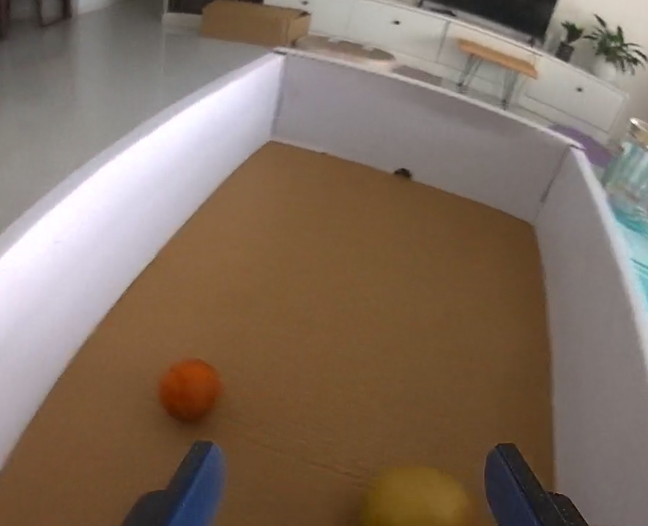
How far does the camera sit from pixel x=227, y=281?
roughly 29.1 cm
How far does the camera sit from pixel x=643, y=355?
roughly 17.2 cm
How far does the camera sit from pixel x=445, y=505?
roughly 16.5 cm
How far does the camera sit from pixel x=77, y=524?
roughly 16.0 cm
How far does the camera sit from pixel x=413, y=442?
roughly 22.4 cm
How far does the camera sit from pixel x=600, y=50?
roughly 216.7 cm
